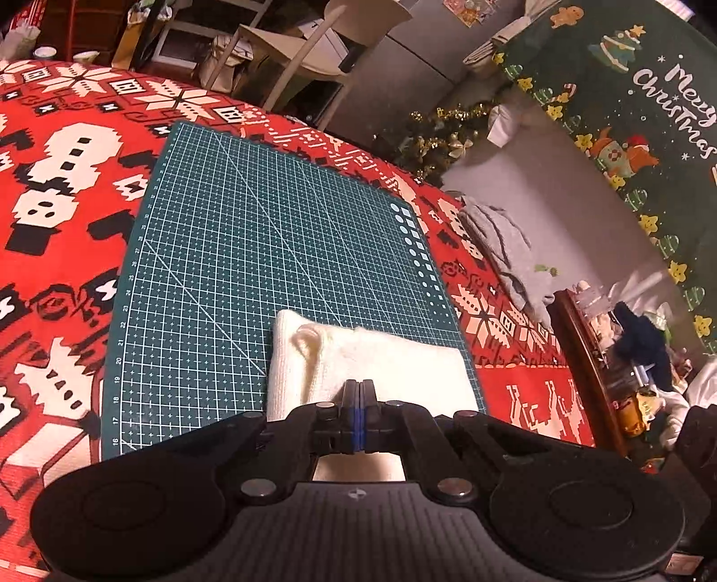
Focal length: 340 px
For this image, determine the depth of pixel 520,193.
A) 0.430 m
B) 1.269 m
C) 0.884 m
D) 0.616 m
B) 1.269 m
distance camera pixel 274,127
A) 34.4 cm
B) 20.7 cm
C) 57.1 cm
A) 34.4 cm
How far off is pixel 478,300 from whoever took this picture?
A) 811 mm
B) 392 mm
B) 392 mm
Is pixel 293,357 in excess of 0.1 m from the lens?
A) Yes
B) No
A) Yes
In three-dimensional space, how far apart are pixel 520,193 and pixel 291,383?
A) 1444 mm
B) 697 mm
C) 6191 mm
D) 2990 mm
A) 1444 mm
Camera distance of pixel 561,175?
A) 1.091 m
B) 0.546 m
A) 1.091 m
